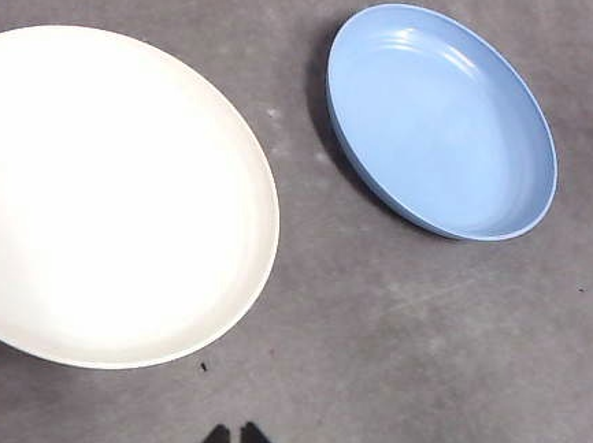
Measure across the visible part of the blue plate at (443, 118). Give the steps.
Real size ~ 20.1 cm
Edge pixels: (340, 27), (538, 224)
Apparent size = sqrt((538 - 340)**2 + (224 - 27)**2) = 279 px
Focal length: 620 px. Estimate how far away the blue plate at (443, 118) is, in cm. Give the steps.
Distance = focal length * real size / apparent size = 620 * 20.1 / 279 = 44.7 cm
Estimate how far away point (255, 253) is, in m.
0.357
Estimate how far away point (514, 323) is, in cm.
43.9
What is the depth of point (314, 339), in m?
0.373
